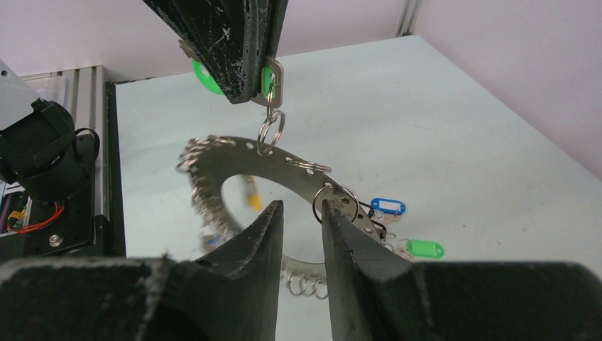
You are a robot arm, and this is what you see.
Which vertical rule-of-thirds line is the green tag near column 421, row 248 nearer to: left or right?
right
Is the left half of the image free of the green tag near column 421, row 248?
yes
